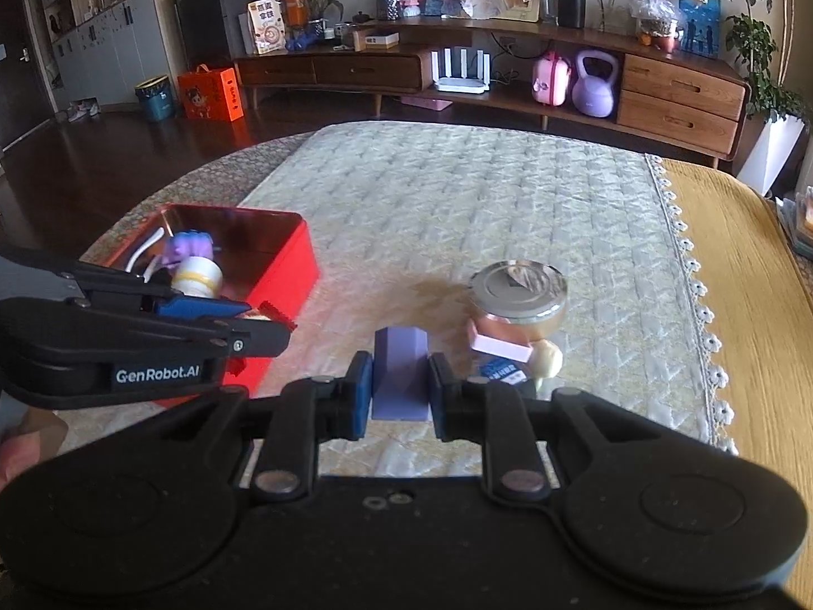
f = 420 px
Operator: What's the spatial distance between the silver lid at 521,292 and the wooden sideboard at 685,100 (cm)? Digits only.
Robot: 147.8
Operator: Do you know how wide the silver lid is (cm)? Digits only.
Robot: 7.2
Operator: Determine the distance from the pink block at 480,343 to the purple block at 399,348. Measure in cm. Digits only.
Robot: 14.4
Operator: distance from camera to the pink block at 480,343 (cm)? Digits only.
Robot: 27.2
